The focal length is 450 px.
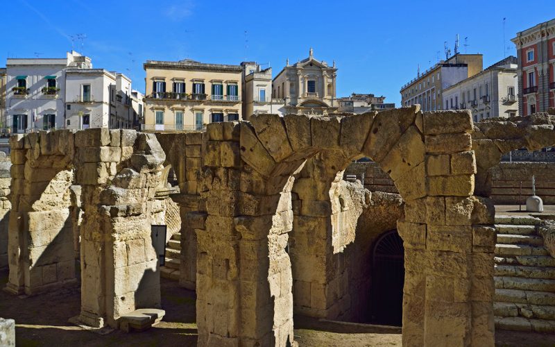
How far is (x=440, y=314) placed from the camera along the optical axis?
5.84m

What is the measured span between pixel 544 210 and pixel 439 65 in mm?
31780

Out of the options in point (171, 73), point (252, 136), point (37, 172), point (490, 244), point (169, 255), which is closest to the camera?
point (490, 244)

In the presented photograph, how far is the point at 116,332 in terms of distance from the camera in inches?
380

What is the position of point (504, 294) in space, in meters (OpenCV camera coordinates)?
(5.23, 2.79, 10.28)

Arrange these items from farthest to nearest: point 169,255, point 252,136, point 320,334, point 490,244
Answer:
point 169,255, point 320,334, point 252,136, point 490,244

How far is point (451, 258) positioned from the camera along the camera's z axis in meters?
5.82

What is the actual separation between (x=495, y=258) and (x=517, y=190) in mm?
7839

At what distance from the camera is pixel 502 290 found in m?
10.4

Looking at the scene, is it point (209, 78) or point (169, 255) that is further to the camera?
point (209, 78)

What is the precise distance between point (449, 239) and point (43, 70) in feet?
116

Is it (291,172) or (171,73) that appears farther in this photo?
(171,73)

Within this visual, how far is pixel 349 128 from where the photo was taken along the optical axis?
648 centimetres

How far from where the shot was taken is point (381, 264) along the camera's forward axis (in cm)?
1393

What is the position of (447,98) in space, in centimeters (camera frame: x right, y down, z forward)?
(1630, -723, 4291)

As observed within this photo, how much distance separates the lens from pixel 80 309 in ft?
36.9

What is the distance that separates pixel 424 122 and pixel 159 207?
39.0 feet

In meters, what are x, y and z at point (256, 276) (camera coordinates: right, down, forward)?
(-0.34, 1.67, 7.25)

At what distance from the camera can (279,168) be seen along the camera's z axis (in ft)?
24.3

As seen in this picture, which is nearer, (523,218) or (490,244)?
(490,244)

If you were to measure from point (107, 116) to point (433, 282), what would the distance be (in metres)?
32.6

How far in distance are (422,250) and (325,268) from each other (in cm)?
481

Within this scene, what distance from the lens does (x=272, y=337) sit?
24.8 feet
